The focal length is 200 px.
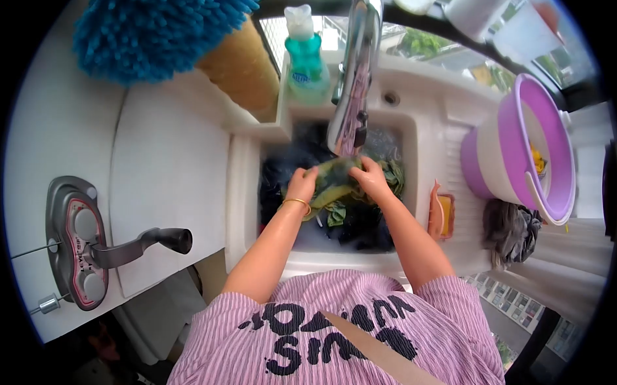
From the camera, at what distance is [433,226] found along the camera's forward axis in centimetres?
45.2

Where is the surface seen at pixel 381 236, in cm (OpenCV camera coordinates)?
(21.0, 12.8, 54.6)

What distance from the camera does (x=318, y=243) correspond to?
57.9 cm

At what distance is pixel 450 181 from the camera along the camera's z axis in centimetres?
48.7

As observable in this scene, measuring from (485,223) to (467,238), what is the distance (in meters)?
0.086

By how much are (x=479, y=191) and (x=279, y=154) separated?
1.974ft

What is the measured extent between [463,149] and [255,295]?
0.662 meters

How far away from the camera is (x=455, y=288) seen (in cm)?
25.7

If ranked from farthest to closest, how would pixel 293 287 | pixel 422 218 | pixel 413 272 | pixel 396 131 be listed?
pixel 396 131
pixel 422 218
pixel 293 287
pixel 413 272

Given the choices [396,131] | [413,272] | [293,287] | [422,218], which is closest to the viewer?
[413,272]

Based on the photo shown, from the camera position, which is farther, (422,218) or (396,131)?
(396,131)

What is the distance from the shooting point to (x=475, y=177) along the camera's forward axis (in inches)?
16.74

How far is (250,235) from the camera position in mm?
547

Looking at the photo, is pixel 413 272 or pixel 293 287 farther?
pixel 293 287

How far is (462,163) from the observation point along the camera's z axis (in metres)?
0.469

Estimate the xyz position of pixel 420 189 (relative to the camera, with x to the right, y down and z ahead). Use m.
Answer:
(0.301, -0.009, 0.482)

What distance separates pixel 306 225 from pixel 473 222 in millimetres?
537

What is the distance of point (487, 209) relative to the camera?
44.6 centimetres

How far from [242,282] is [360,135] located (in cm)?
32.7

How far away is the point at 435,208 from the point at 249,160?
519mm

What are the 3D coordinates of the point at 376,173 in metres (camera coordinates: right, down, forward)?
(0.161, -0.046, 0.461)

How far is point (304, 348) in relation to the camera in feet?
0.610
